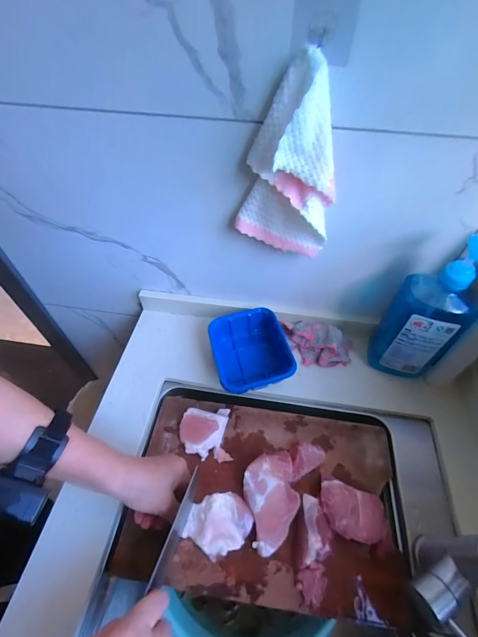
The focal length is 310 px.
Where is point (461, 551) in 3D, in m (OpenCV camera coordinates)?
(0.236, 0.249, 0.325)

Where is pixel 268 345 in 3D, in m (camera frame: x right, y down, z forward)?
(0.054, 0.050, 0.566)

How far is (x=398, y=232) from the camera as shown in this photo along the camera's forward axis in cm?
42.9

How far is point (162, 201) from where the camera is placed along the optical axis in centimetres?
49.6

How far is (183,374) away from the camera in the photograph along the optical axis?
537 millimetres

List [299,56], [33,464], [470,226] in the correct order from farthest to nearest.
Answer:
[470,226] > [33,464] > [299,56]

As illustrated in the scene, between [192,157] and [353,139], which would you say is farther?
[192,157]

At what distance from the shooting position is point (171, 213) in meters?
0.515

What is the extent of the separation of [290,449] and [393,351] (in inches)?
8.91

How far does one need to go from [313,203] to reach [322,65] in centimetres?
12.9

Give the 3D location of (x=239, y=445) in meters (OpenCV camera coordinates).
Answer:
(0.000, 0.200, 0.483)

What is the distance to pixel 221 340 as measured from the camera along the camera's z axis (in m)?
0.569

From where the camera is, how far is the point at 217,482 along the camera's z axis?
17.60 inches

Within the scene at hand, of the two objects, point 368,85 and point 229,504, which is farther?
point 229,504

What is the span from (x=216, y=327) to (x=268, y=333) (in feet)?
0.317

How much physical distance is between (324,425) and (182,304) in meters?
0.340

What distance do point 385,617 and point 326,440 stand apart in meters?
0.206

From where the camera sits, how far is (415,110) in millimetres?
436

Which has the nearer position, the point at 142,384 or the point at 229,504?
the point at 229,504

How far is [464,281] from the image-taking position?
38.7 centimetres

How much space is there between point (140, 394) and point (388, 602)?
0.430 m

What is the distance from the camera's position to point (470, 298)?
433 millimetres

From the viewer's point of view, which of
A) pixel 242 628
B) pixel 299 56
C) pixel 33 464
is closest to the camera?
pixel 299 56
